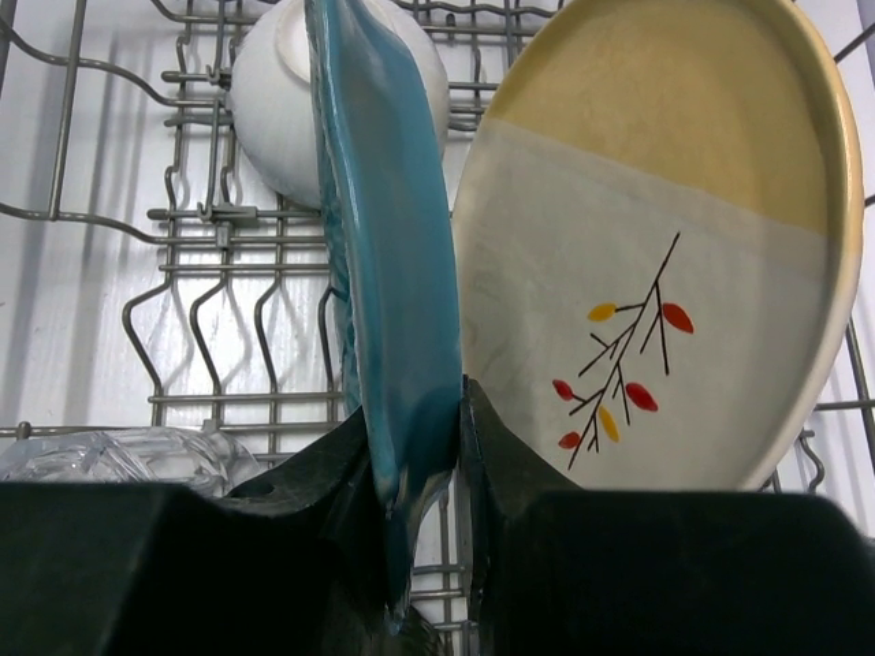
What's the sideways correction so the jaws line up with the dish rack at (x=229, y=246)?
Options: 0.117 metres right | 0.117 metres left
0.117 metres left
What's the sideways correction so the jaws line up with the teal plate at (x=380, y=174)?
0.008 metres left.
Along the gripper's pointing direction, how far is the fingertip plane from the dish rack?
Options: 0.236 metres | 0.140 metres
0.140 metres
